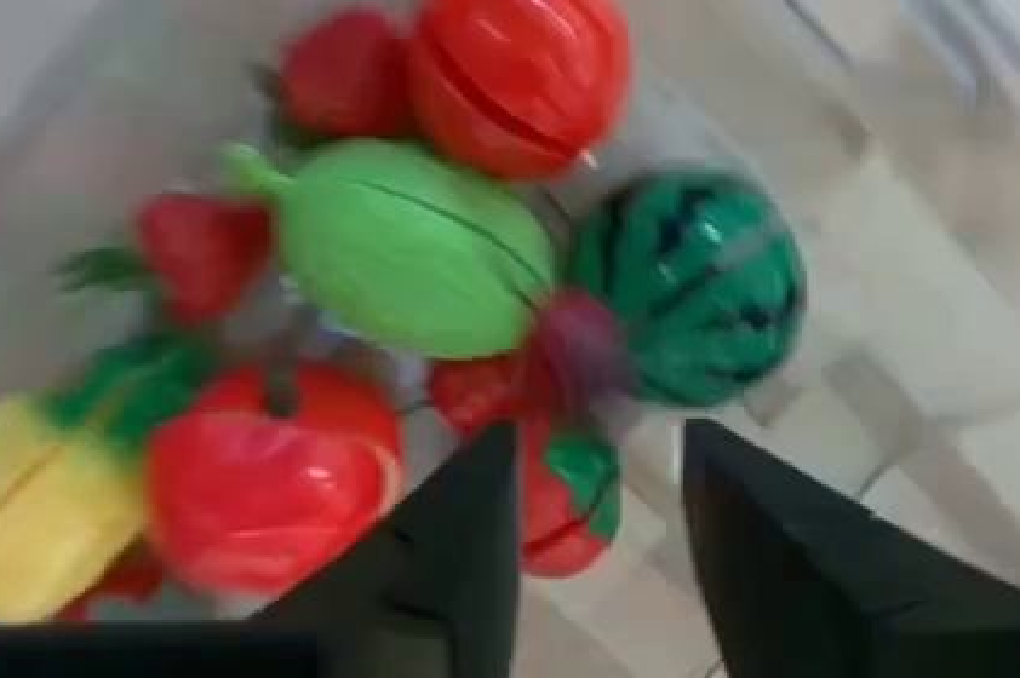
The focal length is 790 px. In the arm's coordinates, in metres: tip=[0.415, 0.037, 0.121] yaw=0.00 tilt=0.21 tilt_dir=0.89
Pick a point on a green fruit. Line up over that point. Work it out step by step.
Green fruit: at (413, 245)
Going straight down, the gripper lands at: (546, 327)
Offset right in the image ≈ -0.030 m
Offset up in the image ≈ 0.020 m
Image right, in the arm's axes = (cos(yaw), sin(yaw)) = (cos(0.00), sin(0.00)) = (1.000, 0.000)
Image up, in the arm's axes = (-sin(yaw), cos(yaw)) = (0.000, 1.000)
Move = offset right · image right + offset up · image up = -0.030 · (1.000, 0.000) + 0.020 · (0.000, 1.000) = (-0.030, 0.020) m
New position = tip + move = (0.415, 0.037) + (-0.030, 0.020) = (0.385, 0.057) m
Distance to move = √((-0.030)² + 0.020²) = 0.036 m
Lined up to begin with (within 0.02 m)? 0.036 ≥ 0.02, so no
